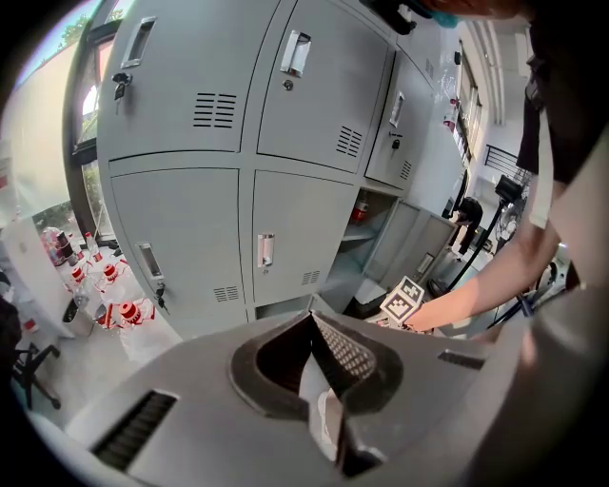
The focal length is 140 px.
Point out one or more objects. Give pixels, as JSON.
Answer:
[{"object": "window", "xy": [90, 106]}]

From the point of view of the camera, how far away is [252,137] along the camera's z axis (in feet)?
0.713

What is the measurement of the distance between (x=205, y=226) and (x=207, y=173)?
110mm

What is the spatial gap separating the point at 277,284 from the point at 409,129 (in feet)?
2.233

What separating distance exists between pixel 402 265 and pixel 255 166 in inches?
26.25

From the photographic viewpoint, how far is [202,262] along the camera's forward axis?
303 mm

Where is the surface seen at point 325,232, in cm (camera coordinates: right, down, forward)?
(5.8, -3.4, 43.3)

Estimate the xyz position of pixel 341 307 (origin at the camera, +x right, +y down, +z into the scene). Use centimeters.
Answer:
(22.0, 41.1, 86.4)

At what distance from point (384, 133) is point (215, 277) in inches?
23.46

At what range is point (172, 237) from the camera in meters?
0.239

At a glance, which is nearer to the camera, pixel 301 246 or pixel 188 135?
pixel 188 135

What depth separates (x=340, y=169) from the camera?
33.6 cm

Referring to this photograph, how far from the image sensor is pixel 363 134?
302 mm

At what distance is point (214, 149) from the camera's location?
0.657 ft

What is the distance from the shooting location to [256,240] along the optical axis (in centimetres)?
34.2

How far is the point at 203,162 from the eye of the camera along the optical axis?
0.662ft

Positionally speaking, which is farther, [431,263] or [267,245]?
[431,263]

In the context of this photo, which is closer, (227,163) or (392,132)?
(227,163)
